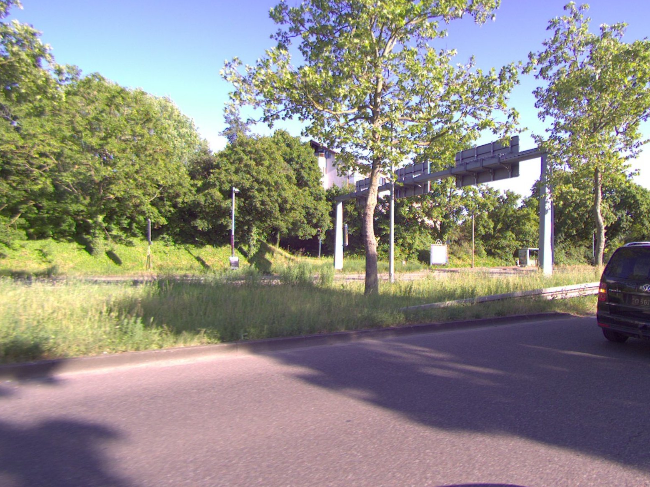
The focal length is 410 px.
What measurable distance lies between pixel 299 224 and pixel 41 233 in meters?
21.3

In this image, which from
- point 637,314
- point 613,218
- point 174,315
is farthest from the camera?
point 613,218

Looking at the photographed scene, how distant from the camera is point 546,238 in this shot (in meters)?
18.1

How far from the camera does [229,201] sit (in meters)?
32.8

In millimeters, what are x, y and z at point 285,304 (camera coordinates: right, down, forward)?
(-698, 1056, 7397)

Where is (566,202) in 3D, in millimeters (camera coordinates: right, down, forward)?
(35803, -5862, 58869)

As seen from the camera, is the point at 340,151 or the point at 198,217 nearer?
the point at 340,151

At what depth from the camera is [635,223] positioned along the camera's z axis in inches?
2443

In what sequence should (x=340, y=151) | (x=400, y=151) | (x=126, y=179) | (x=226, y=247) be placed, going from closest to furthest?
(x=400, y=151) < (x=340, y=151) < (x=126, y=179) < (x=226, y=247)

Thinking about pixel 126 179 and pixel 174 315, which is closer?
pixel 174 315

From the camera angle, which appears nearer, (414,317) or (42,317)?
(42,317)

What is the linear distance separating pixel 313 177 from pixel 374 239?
3346 centimetres

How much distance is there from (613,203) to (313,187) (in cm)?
4335

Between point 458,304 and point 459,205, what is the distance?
1605 inches

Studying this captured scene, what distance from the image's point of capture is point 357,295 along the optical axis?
34.8ft

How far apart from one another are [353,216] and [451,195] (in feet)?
38.8

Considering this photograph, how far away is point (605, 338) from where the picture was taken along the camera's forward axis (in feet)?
17.5

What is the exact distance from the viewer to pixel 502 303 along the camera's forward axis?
858 cm

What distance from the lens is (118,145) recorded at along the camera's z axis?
2972cm

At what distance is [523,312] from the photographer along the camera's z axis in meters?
8.33

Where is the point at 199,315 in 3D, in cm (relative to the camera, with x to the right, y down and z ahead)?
(-221, 123, 742)

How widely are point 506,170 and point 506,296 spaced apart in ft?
44.8

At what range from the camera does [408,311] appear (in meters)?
7.27
